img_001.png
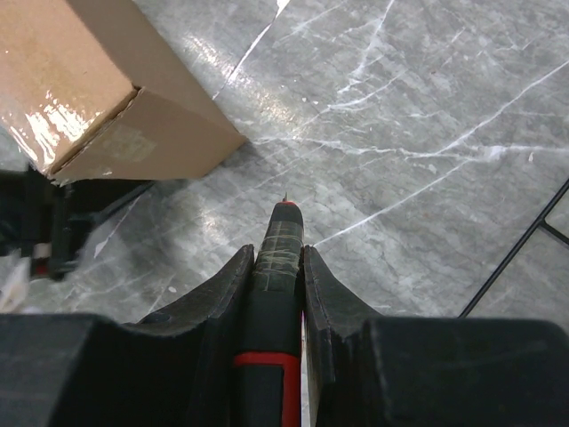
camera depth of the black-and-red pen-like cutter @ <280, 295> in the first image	11.7 centimeters
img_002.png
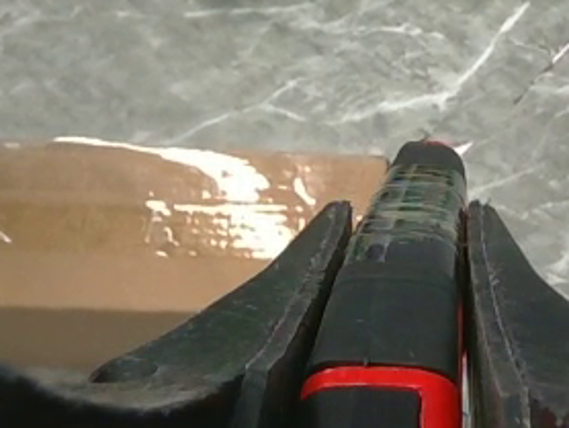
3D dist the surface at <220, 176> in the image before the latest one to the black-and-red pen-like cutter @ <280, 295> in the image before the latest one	23.8 centimeters
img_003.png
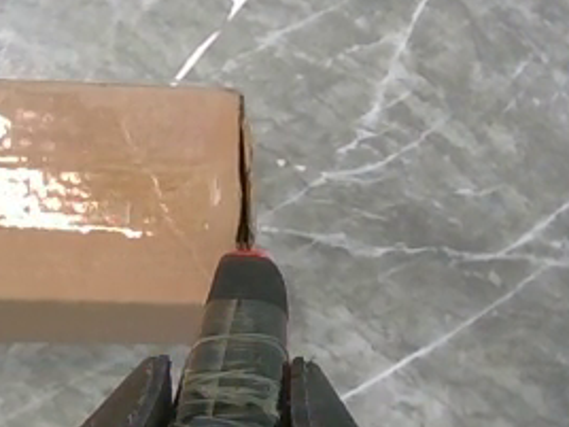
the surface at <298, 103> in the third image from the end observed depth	32.4 centimeters
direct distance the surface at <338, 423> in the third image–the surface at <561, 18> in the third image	41.2 centimeters
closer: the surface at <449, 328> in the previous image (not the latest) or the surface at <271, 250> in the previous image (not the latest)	The surface at <449, 328> in the previous image (not the latest)
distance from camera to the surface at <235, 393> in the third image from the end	9.2 centimeters
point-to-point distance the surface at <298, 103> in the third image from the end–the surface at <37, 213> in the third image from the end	22.4 centimeters
